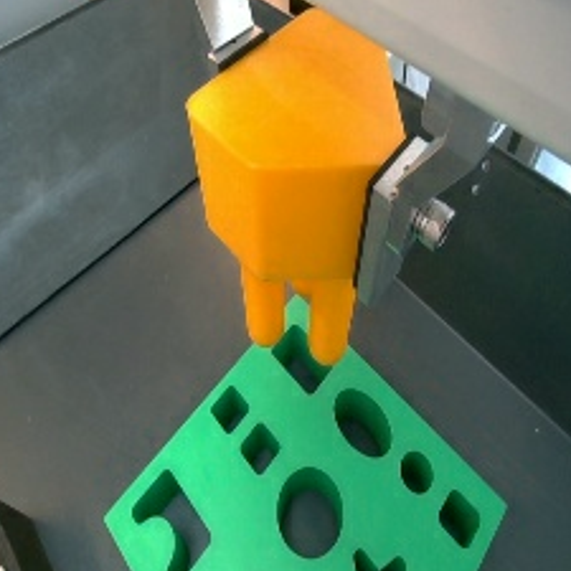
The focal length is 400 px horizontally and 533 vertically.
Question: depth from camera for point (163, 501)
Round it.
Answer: 35 cm.

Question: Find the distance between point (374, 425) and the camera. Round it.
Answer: 37 cm.

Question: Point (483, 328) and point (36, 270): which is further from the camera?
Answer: Point (36, 270).

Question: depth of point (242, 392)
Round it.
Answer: 36 cm.

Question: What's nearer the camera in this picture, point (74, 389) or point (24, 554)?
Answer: Point (24, 554).

